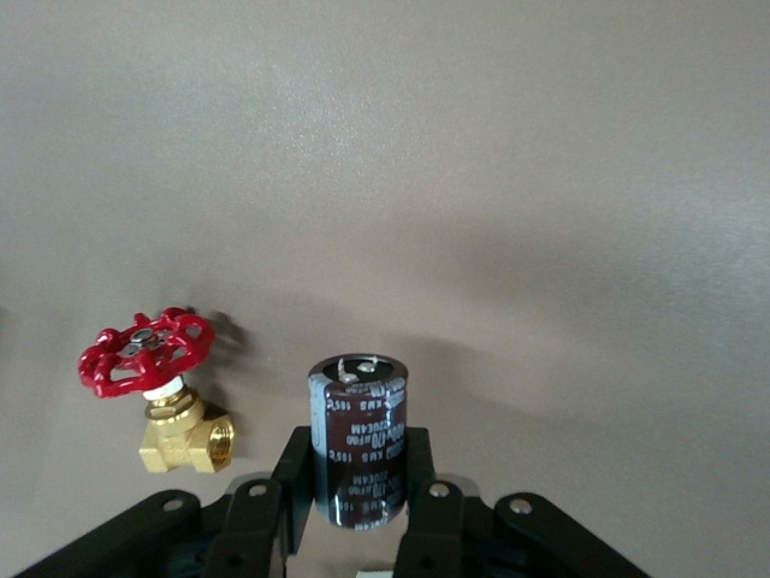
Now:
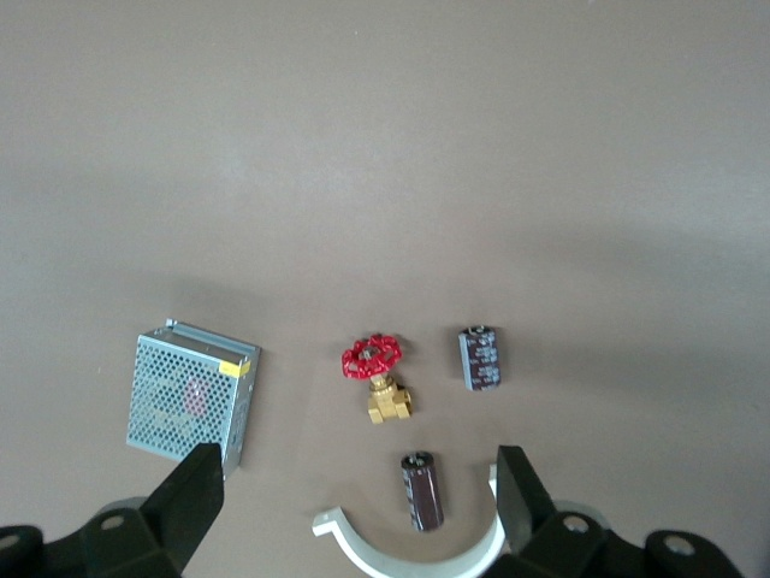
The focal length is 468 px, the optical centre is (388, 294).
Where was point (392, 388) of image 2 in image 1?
[192, 413]
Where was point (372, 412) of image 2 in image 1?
[146, 452]
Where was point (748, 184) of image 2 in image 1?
out of view
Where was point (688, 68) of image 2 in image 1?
out of view
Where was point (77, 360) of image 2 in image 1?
out of view
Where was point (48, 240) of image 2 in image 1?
out of view
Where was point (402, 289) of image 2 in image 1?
[238, 231]
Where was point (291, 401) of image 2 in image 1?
[32, 400]
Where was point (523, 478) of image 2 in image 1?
on the gripper
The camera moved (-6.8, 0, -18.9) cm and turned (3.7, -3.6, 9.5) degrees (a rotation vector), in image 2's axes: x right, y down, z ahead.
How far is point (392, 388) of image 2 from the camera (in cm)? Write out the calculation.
In image 1: (192, 413)
Lens distortion: small
Corrected for the turn = (192, 413) rotated by (-3.7, 3.6, -9.5) degrees = (246, 471)
Shift in x = 246 − 392 = -146 px
Pixels from centre = 246 − 388 = -142 px
Depth = (focal length × move right − pixels from centre × move ahead) / shift = (468 × (-6.8) − (-142) × (-18.9)) / (-146) = (-3182.4 − 2683.8) / (-146) = -5866.2 / (-146) = 40.2 cm
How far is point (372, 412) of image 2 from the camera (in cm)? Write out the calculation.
In image 1: (146, 452)
Lens distortion: small
Corrected for the turn = (146, 452) rotated by (-3.7, 3.6, -9.5) degrees = (208, 517)
Shift in x = 208 − 372 = -164 px
Pixels from centre = 208 − 388 = -180 px
Depth = (focal length × move right − pixels from centre × move ahead) / shift = (468 × (-6.8) − (-180) × (-18.9)) / (-164) = (-3182.4 − 3402) / (-164) = -6584.4 / (-164) = 40.1 cm
